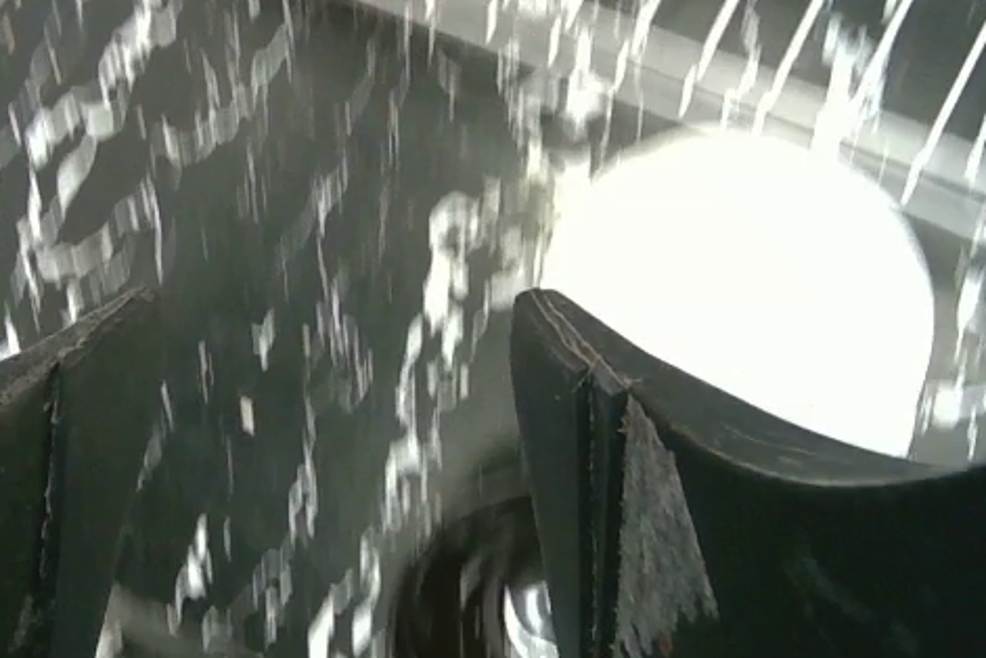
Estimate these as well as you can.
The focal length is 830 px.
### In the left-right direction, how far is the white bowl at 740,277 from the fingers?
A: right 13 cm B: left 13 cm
A

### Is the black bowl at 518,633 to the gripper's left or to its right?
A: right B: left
A

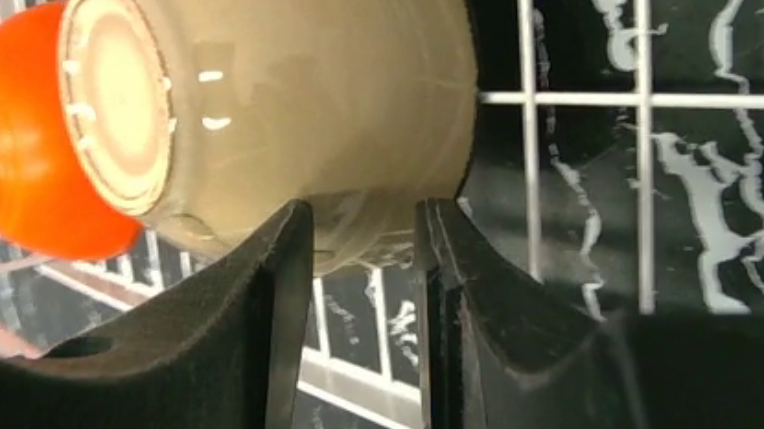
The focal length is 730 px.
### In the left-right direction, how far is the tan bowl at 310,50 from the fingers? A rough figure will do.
left 1 cm

